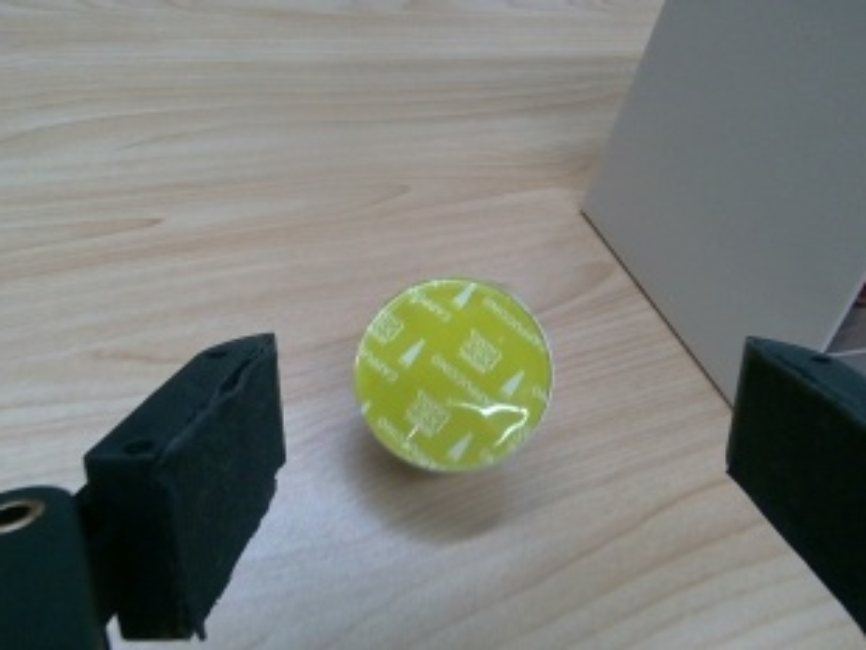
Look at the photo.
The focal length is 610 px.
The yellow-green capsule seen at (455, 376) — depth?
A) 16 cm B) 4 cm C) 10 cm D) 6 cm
A)
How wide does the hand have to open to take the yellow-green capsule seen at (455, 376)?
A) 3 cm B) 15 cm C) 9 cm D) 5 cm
D)
